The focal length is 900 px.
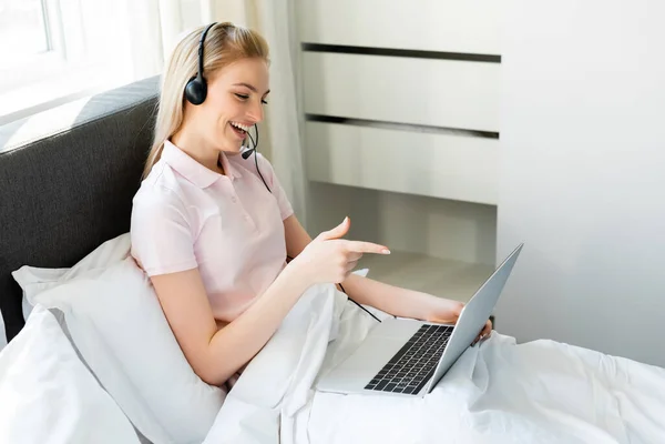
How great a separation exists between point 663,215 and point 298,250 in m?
0.94

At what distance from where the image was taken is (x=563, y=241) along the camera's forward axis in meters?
2.37

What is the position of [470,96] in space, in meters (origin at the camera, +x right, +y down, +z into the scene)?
(0.38, -0.35, 2.51)

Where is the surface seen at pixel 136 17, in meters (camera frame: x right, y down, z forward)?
(-0.48, -0.50, 2.20)

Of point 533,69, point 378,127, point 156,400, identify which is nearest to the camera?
point 156,400

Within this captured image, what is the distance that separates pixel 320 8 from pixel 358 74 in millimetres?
222

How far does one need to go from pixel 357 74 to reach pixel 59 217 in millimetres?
1272

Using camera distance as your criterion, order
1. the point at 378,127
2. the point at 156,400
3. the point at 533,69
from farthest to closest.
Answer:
the point at 378,127 → the point at 533,69 → the point at 156,400

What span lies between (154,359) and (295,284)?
0.91 feet

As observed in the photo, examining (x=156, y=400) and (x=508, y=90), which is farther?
(x=508, y=90)

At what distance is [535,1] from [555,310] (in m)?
0.81

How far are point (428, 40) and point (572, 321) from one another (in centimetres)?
86

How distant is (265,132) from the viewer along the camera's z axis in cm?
262

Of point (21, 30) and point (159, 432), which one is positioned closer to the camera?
point (159, 432)

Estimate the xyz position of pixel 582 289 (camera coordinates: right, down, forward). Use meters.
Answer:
(0.66, 0.18, 2.38)

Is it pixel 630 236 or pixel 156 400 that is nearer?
pixel 156 400

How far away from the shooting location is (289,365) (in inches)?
62.9

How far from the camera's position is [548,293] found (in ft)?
7.97

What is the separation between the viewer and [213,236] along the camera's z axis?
5.47 feet

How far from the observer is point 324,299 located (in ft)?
5.76

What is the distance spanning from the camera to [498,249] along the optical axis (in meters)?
2.49

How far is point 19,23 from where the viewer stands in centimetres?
228

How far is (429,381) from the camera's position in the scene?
1.55m
